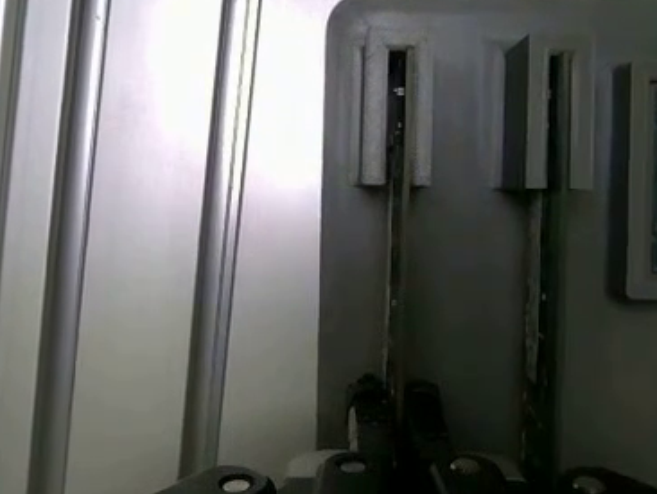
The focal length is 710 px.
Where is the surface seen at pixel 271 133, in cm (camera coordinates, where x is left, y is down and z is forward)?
(1.5, -3.0, 18.3)

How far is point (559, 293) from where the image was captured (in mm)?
170

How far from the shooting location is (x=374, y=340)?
177 mm

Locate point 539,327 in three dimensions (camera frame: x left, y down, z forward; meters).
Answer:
(-0.051, 0.019, 0.171)

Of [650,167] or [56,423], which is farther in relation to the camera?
[56,423]

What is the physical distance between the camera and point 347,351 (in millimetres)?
178

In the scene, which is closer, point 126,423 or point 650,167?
point 650,167

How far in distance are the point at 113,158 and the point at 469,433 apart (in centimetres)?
11.4

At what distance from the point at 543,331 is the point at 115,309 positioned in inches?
4.25

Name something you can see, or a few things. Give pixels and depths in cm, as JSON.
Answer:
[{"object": "ram", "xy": [392, 225], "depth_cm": 17.2}, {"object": "grey holder", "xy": [478, 352], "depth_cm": 17.8}]

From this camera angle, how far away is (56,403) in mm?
189

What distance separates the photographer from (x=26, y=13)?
181 millimetres

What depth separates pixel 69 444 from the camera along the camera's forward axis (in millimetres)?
187

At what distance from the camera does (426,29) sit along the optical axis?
175 mm

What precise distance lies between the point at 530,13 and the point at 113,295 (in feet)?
0.425

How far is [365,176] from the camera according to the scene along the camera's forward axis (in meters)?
0.162

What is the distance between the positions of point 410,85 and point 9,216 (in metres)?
0.109
